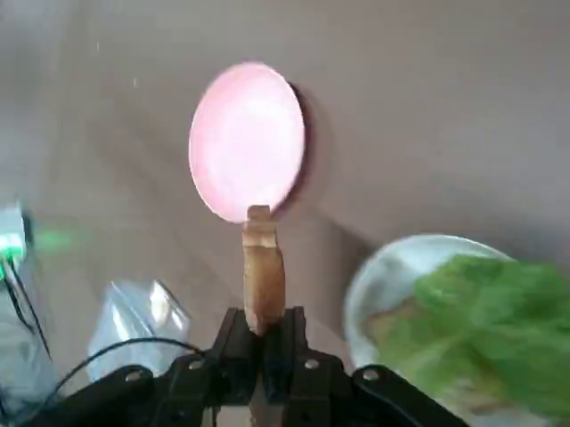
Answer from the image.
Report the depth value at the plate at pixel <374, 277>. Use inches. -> 13.8 in.
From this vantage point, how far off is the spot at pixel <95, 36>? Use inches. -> 28.8 in.
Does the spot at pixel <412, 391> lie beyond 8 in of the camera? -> No.
